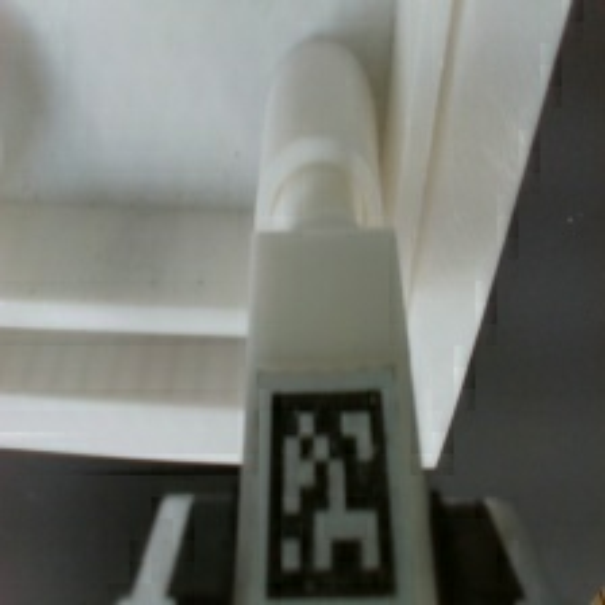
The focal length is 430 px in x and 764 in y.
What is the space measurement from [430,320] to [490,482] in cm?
11.9

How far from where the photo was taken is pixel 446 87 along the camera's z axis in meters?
0.094

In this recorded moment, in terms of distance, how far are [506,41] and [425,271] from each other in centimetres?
4.0

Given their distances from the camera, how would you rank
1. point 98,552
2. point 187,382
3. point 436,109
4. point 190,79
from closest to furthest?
1. point 436,109
2. point 190,79
3. point 187,382
4. point 98,552

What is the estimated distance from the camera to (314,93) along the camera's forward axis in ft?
0.336

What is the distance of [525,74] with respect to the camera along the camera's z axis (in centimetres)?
9.1

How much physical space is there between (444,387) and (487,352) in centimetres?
4.8

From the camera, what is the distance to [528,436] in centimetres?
20.1

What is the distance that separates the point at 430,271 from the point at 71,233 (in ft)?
0.368

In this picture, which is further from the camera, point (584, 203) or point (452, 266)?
point (584, 203)

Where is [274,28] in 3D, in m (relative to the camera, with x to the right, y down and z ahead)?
(-0.009, -0.042, 0.117)

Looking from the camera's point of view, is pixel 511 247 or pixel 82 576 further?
pixel 82 576

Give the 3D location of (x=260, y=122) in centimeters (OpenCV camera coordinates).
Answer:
(-1.4, -3.0, 13.0)

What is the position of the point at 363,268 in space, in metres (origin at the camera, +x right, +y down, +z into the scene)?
(0.010, -0.003, 0.079)

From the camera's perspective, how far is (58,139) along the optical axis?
0.134 meters

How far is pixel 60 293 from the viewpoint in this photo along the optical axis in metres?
0.128

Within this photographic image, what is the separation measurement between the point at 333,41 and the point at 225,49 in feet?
0.100

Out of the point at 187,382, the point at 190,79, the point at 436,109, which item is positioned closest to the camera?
the point at 436,109

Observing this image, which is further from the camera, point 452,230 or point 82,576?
point 82,576

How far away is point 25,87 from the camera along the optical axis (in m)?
0.126

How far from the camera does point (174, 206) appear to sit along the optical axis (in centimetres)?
14.3

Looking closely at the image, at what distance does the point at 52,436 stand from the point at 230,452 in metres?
0.066

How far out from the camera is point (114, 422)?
15.4 cm
